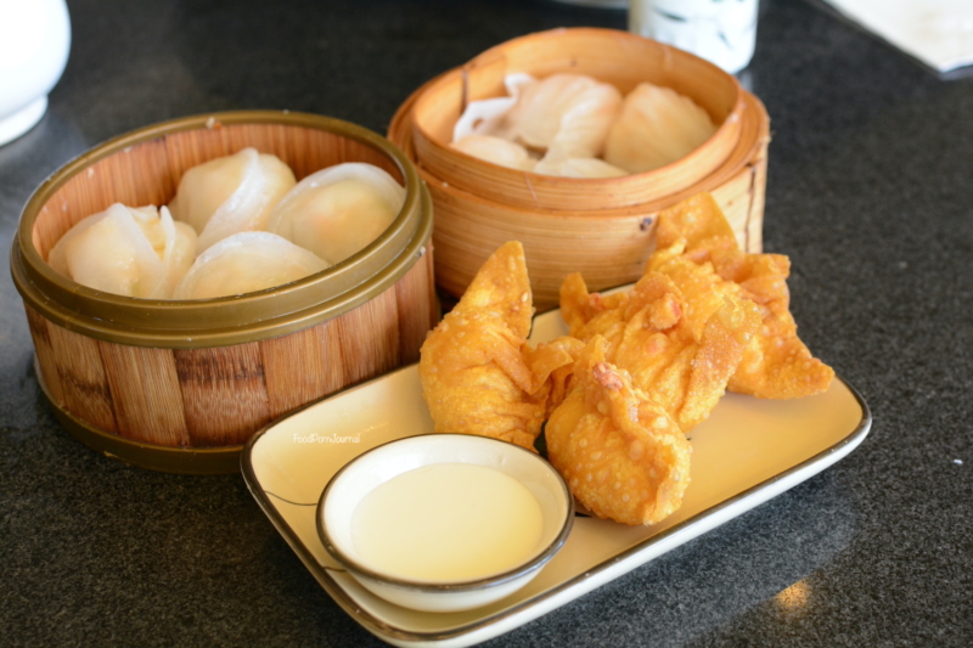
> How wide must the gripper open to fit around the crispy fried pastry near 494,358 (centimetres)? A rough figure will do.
5 cm
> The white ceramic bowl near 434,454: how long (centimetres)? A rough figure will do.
8 cm
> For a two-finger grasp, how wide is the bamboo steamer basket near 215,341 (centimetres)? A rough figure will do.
15 cm
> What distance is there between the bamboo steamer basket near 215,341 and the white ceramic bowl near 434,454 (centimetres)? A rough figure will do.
9 cm
